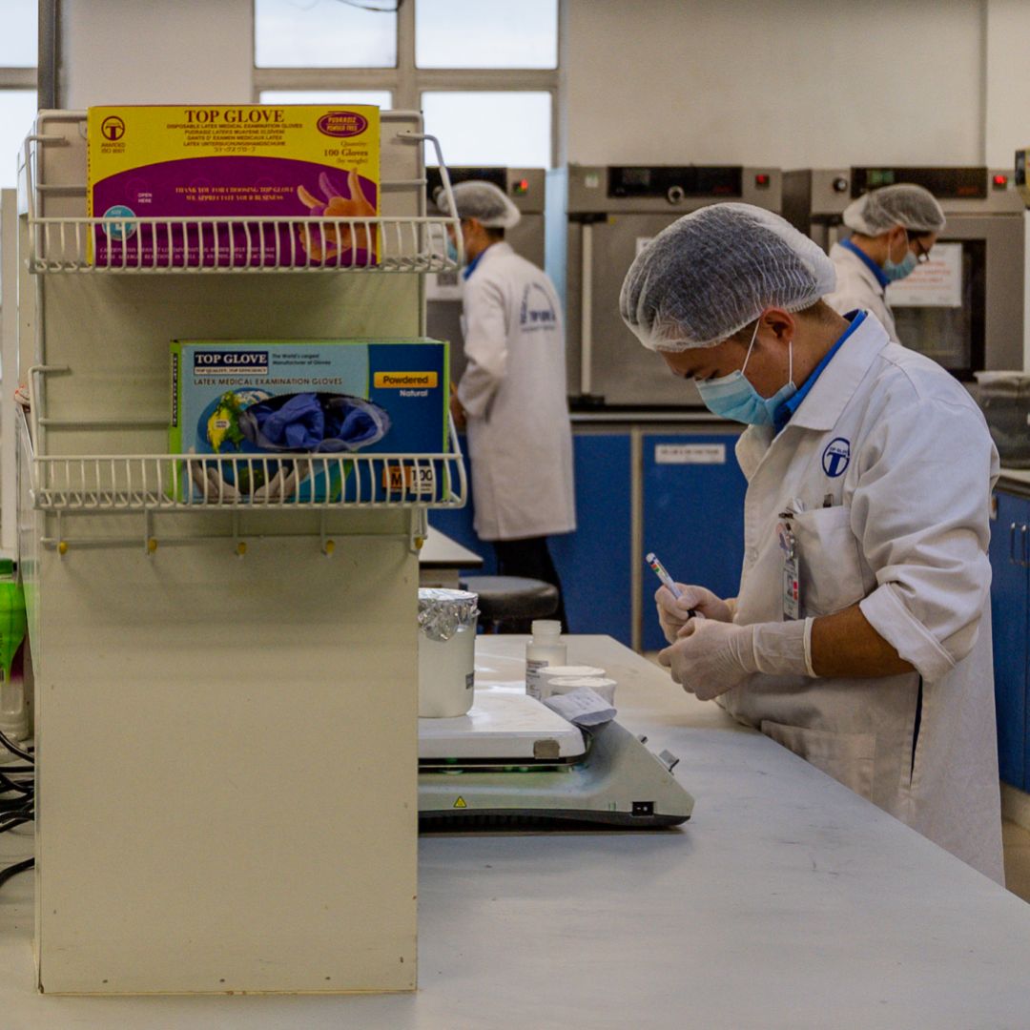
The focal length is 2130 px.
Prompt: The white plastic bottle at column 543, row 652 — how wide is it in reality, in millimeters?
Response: I'd estimate 50 millimeters.

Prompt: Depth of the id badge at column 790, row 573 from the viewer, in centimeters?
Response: Approximately 256.0 centimeters.

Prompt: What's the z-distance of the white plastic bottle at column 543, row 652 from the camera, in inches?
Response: It's 101.7 inches away.

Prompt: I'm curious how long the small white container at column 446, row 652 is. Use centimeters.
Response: It's about 13.5 centimeters long.

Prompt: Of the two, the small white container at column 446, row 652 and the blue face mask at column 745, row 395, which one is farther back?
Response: It would be the blue face mask.

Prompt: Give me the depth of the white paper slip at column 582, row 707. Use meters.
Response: It's roughly 2.269 meters from the lens.

